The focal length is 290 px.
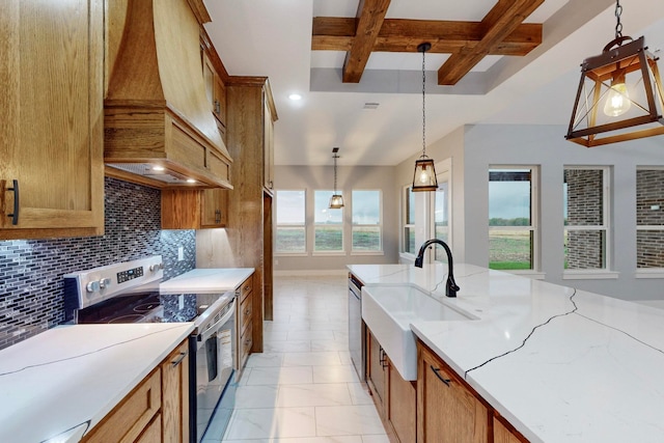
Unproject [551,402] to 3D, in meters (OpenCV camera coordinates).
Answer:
(0.54, 0.45, 0.73)

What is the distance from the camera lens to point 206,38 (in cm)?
217

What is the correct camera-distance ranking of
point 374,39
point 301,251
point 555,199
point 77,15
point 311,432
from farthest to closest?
point 301,251 → point 555,199 → point 374,39 → point 311,432 → point 77,15

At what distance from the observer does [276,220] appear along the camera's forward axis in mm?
7328

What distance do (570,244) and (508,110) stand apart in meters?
2.28

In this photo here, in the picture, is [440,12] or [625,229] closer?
[440,12]

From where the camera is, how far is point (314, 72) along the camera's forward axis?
3.03 m

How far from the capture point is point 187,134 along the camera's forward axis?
144cm

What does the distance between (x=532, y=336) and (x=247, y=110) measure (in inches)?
113

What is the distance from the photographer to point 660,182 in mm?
4355

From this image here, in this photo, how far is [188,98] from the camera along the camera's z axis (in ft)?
5.08

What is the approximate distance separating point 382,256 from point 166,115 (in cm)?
674

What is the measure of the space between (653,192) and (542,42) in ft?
12.5

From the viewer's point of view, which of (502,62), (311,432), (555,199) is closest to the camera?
(311,432)

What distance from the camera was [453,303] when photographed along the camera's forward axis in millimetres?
1607

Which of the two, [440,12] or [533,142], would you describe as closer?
[440,12]

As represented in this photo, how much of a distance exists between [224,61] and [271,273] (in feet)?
8.73

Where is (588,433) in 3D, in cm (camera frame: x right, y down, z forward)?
(54, 45, 62)

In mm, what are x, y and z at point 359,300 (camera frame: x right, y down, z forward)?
(229, 658, 2455)

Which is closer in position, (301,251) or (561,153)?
(561,153)

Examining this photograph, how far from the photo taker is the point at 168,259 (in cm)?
244

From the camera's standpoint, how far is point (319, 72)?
3025 millimetres

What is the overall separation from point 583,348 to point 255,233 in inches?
101
